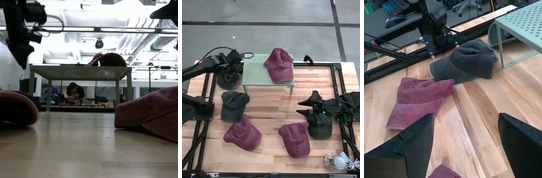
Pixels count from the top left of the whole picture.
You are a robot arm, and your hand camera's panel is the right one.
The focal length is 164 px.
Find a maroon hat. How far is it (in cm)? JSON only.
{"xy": [417, 98], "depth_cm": 43.6}
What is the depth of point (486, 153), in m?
0.335
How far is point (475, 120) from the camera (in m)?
0.398
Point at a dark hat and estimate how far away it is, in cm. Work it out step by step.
Position in the image: (465, 60)
Endpoints: (429, 68), (496, 56)
Size in the image = sqrt((496 - 429)^2 + (68 - 56)^2) = 68 px
Real size: about 21.7 cm
Distance from the camera = focal length * real size / size in the image = 164 * 21.7 / 68 = 52.3 cm
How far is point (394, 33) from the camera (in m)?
0.904
